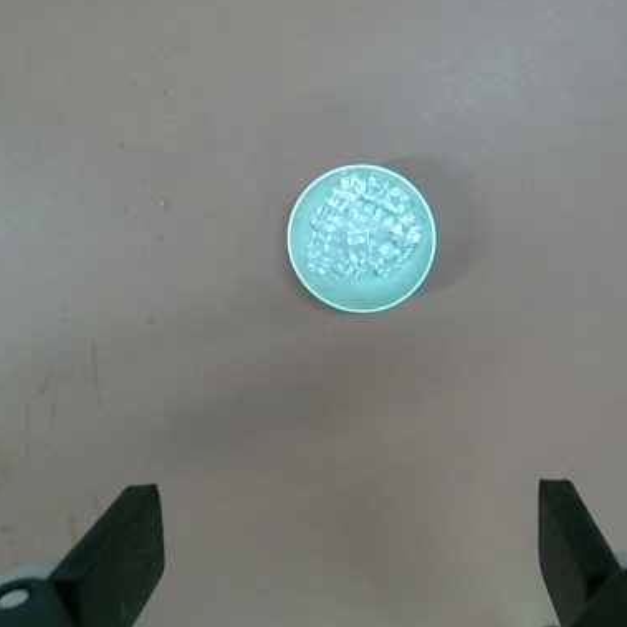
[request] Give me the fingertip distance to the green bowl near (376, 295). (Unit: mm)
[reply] 441 millimetres
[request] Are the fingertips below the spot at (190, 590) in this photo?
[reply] no
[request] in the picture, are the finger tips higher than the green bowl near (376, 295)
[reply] no
